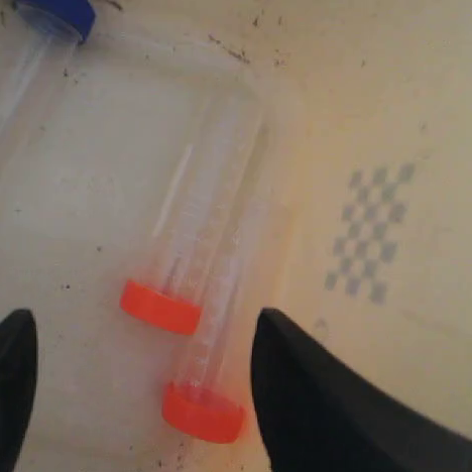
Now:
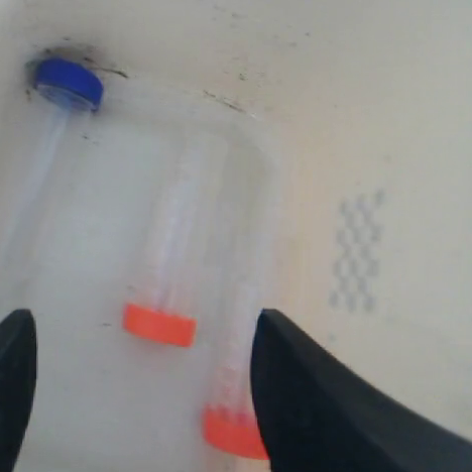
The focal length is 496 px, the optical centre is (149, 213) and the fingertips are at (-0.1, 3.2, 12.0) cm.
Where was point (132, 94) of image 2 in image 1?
[125, 29]
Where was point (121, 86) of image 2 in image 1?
[113, 18]
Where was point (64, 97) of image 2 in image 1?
[48, 24]
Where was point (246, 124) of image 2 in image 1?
[251, 77]
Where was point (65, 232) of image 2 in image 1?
[32, 182]
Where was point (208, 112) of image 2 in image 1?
[209, 59]
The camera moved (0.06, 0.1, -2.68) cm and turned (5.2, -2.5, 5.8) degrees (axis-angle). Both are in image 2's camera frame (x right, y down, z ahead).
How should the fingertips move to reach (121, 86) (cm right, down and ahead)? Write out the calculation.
Match in image 1: (113, 18)
Lens distortion: small, but the shift is too small to rely on once the turn is undone
Estimated depth ~ 24.5 cm
Right of the camera = (x - centre x) * depth / focal length = (121 - 149) * 24.5 / 496 = -1.4 cm
Down from the camera = (y - centre y) * depth / focal length = (86 - 213) * 24.5 / 496 = -6.3 cm
Offset = (right, down, depth) - fingertips = (-1.4, -6.3, 24.5) - (-0.1, 3.2, 12.0) = (-1.3, -9.5, 12.5) cm
Between the fingers? no
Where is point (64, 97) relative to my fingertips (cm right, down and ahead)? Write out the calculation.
Match in image 1: (48, 24)
Lens distortion: small, but the shift is too small to rely on once the turn is undone
Estimated depth ~ 25.3 cm
Right of the camera = (x - centre x) * depth / focal length = (64 - 149) * 25.3 / 496 = -4.3 cm
Down from the camera = (y - centre y) * depth / focal length = (97 - 213) * 25.3 / 496 = -5.9 cm
Offset = (right, down, depth) - fingertips = (-4.3, -5.9, 25.3) - (-0.1, 3.2, 12.0) = (-4.2, -9.1, 13.3) cm
Between the fingers? no
